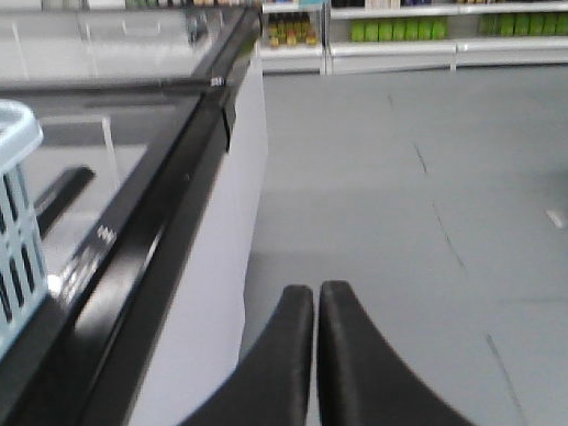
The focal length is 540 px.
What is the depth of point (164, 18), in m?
1.468
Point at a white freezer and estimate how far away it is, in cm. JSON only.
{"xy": [213, 262], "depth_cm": 84.3}
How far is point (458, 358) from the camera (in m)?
1.459
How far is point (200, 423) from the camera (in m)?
0.068
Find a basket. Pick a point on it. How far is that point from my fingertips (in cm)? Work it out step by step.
Where the fingertips would meet: at (317, 318), depth: about 12.0 cm
Basket: at (4, 219), depth: about 35.5 cm
Forward = object depth - fingertip depth = 35.5 - 12.0 = 23.5 cm
Right of the fingertips: about -20.3 cm
Down from the fingertips: about -0.7 cm
Straight-line distance = sqrt(forward^2 + right^2 + down^2) = sqrt(23.5^2 + (-20.3)^2 + (-0.7)^2) = 31.1 cm
